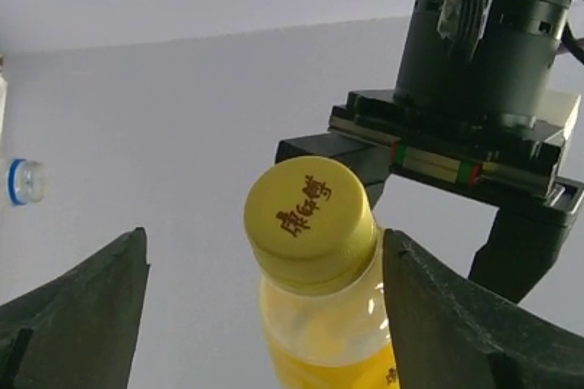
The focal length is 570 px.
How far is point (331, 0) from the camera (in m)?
0.828
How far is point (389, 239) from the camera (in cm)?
12.8
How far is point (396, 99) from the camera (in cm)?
21.8
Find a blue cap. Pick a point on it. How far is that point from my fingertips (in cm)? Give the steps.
Where the fingertips would meet: at (264, 237), depth ≈ 14.9 cm
Blue cap: at (28, 180), depth ≈ 36.3 cm
Forward = object depth - fingertip depth = 36.3 - 14.9 = 21.4 cm
Right of the fingertips ≈ -16.0 cm
Down from the fingertips ≈ -0.9 cm
Straight-line distance = √(forward² + right² + down²) = √(21.4² + (-16.0)² + (-0.9)²) = 26.7 cm
